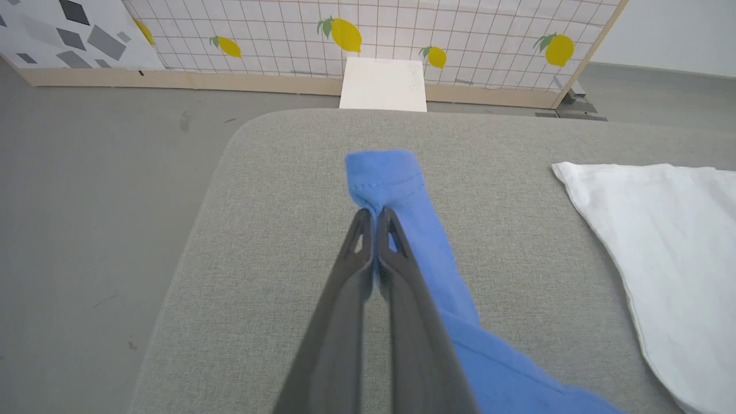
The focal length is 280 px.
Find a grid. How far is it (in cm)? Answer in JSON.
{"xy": [486, 32], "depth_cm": 74.0}
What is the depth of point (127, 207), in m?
0.733
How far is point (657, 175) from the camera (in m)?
0.312
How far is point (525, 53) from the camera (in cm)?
77.9
